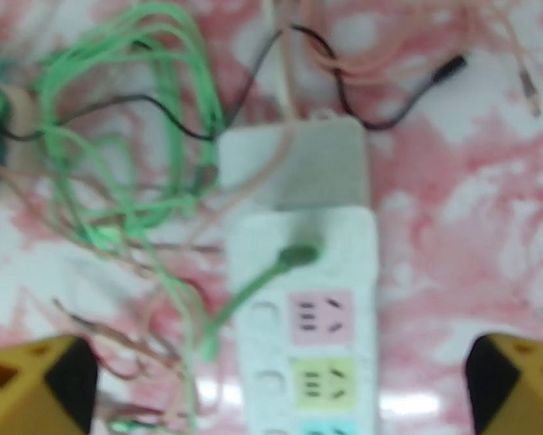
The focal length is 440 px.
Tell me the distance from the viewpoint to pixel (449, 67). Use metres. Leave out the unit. 0.221
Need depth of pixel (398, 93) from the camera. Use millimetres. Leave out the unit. 235
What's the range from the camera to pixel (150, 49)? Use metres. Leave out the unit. 0.266
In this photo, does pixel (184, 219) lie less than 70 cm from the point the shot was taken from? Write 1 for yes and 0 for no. 1
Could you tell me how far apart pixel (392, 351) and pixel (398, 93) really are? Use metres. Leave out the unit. 0.154
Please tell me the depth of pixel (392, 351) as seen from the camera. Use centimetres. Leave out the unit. 24.8
